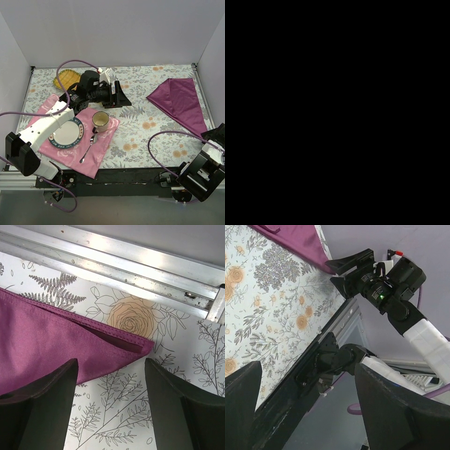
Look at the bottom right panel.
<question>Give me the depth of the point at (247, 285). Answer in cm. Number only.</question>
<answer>40.3</answer>
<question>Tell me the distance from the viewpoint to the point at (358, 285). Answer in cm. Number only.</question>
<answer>54.9</answer>
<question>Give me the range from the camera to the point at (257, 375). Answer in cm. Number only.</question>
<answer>13.3</answer>
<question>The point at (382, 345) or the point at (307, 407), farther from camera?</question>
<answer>point at (382, 345)</answer>
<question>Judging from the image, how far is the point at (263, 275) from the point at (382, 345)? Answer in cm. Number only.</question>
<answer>56.2</answer>
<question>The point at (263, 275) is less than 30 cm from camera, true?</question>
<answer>Nope</answer>
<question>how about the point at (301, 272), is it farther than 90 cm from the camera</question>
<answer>Nope</answer>
